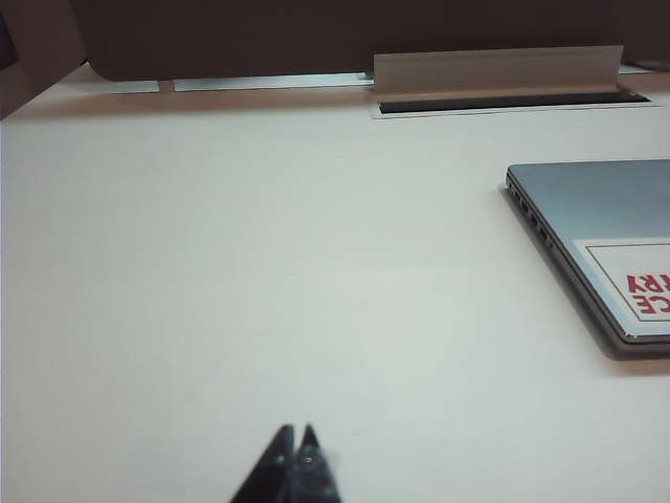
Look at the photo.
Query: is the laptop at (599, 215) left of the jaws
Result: Nope
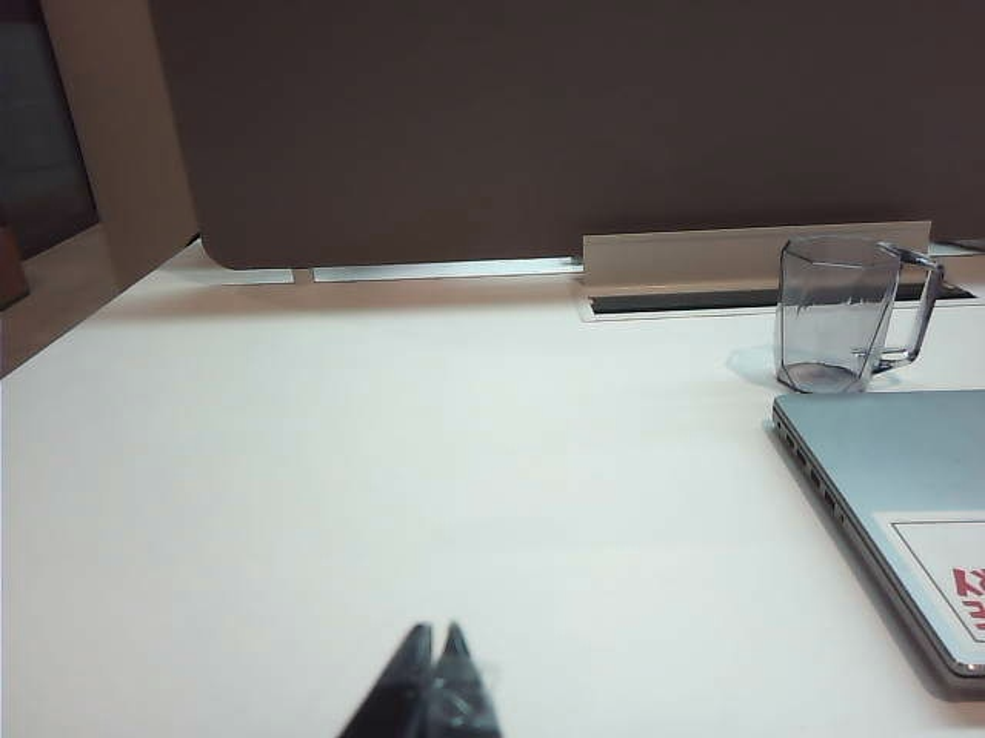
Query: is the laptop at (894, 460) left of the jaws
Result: Nope
